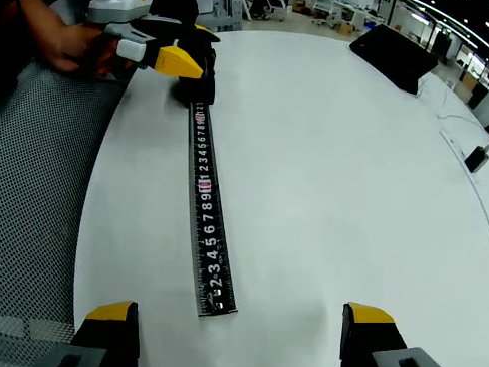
Tell me the distance between the camera and the tape measure @ (x=216, y=301).
Options: 130 millimeters | 190 millimeters
=> 130 millimeters
Ignore everything else; how wide is the tape measure @ (x=216, y=301)?
Options: 24 millimeters | 44 millimeters | 13 millimeters | 7 millimeters
=> 24 millimeters
